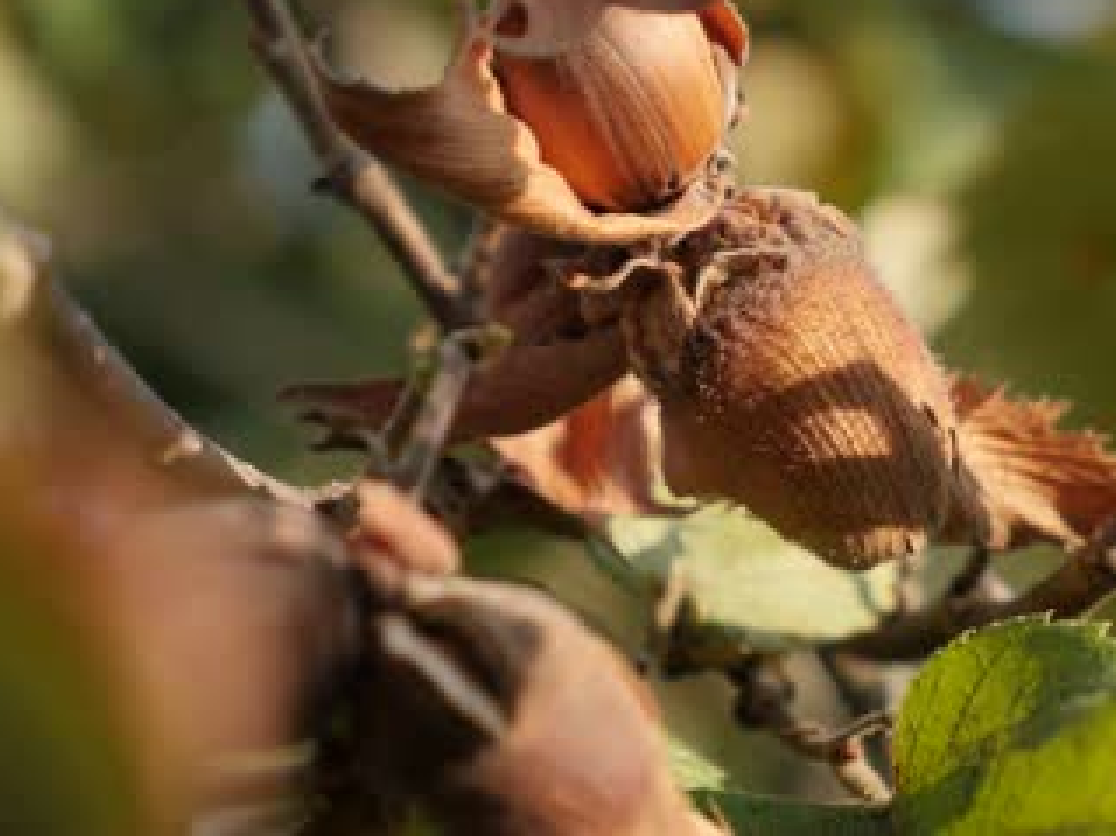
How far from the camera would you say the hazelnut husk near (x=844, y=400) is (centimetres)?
The hazelnut husk near (x=844, y=400) sits about 27.7cm away.

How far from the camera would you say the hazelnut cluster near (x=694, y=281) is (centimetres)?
The hazelnut cluster near (x=694, y=281) sits about 28.1cm away.

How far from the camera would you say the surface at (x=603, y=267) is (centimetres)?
The surface at (x=603, y=267) sits about 28.2cm away.

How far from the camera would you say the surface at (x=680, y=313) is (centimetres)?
The surface at (x=680, y=313) sits about 27.9cm away.

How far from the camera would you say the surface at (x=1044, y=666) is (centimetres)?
The surface at (x=1044, y=666) sits about 25.8cm away.

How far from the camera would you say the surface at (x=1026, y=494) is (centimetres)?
The surface at (x=1026, y=494) sits about 29.5cm away.

